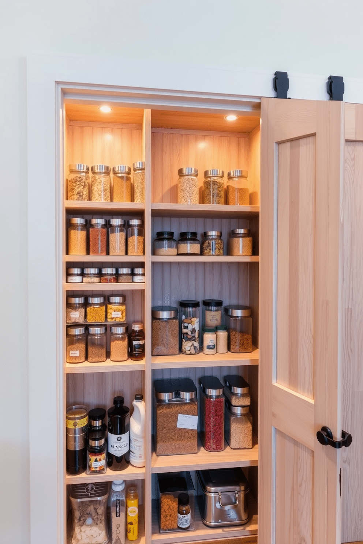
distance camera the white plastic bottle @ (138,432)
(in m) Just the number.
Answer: 1.49
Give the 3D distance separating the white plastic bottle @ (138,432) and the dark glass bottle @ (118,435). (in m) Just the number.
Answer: 0.07
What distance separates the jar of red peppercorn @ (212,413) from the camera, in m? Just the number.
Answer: 1.56
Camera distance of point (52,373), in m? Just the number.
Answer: 1.31
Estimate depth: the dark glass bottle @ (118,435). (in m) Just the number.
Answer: 1.50
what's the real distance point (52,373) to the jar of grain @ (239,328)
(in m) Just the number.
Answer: 0.70
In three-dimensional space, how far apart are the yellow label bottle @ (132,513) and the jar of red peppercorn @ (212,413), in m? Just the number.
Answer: 0.45
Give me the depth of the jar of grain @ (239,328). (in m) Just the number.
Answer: 1.61
